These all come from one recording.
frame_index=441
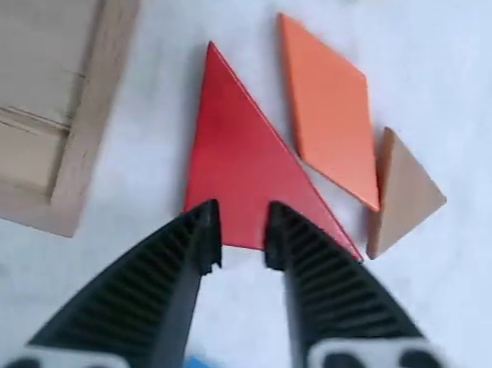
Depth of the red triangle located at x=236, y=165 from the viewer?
15.3 cm

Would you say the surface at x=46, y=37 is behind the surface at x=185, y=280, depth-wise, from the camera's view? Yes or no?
yes

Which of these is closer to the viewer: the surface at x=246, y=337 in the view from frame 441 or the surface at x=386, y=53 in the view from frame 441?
the surface at x=386, y=53 in the view from frame 441

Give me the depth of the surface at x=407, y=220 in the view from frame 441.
15.5 cm

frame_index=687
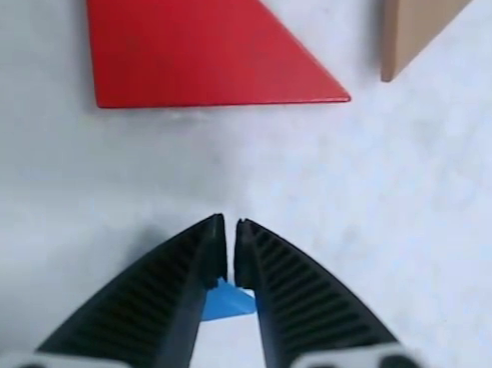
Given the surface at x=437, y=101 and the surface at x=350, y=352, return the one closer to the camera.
the surface at x=350, y=352

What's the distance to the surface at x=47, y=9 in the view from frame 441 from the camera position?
14.3 cm

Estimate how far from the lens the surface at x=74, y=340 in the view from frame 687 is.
8.4 cm

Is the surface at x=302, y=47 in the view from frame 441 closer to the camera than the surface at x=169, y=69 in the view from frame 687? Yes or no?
no

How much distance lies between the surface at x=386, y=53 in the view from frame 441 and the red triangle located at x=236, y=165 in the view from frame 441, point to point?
6.2 cm

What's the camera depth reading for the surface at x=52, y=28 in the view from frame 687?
11.7 cm

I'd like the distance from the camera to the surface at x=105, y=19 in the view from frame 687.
10.8 cm

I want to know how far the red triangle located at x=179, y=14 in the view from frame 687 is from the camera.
10.9 cm

